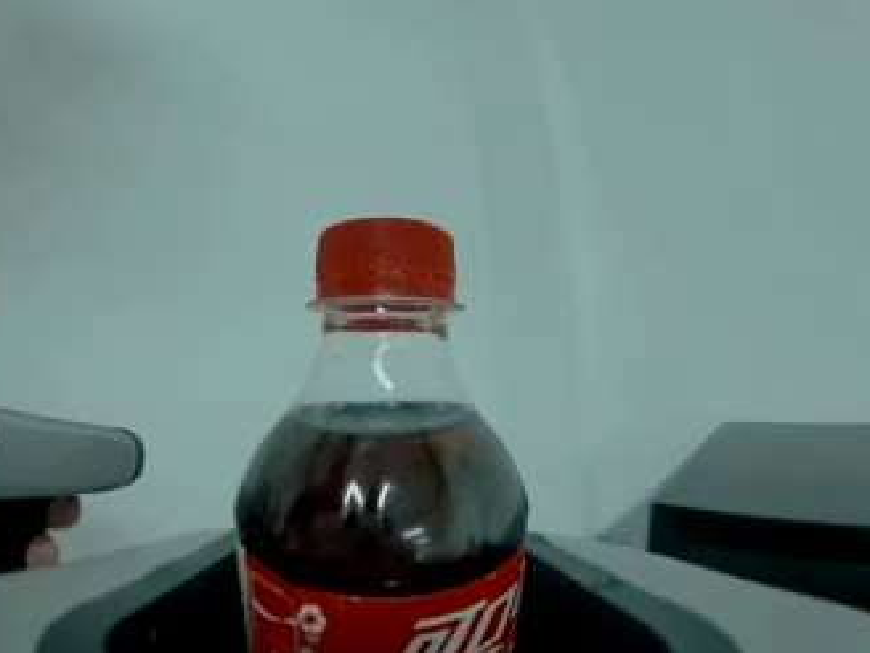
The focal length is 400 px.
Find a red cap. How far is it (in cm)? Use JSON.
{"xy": [370, 256], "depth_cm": 7.1}
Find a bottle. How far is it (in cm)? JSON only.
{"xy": [380, 503], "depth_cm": 5.9}
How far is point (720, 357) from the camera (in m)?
0.429
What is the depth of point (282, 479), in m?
0.066
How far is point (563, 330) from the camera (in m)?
0.555
